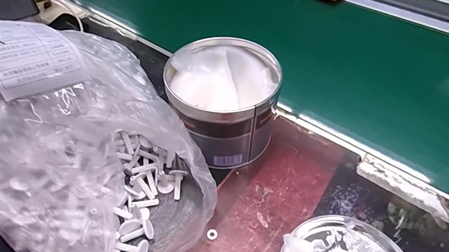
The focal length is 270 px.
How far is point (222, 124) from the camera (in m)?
0.288
